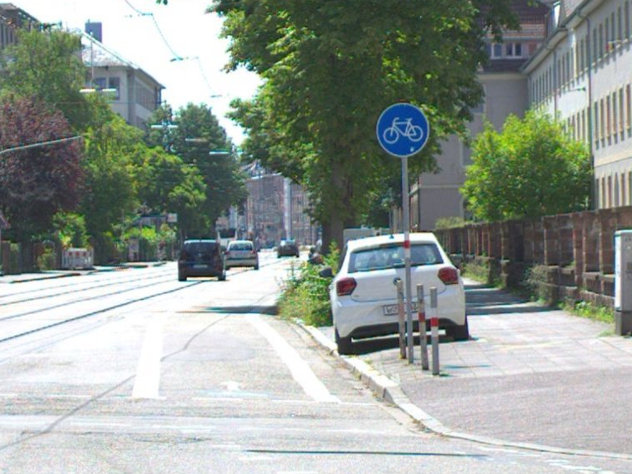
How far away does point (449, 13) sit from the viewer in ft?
171

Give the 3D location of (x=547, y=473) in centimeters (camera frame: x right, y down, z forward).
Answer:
(149, 151, 1844)

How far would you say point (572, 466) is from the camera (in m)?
19.4

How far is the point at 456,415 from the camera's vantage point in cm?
2516

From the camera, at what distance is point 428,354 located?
33.8 meters

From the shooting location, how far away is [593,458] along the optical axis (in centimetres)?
2032

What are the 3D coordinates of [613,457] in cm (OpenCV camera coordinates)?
(214, 158, 2062)

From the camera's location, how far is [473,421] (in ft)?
79.7

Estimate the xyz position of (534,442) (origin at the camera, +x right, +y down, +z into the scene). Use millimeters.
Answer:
(1685, 1572, 22055)

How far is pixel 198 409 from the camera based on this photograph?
83.2 ft

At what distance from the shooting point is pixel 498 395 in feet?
89.3

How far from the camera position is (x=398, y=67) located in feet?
177
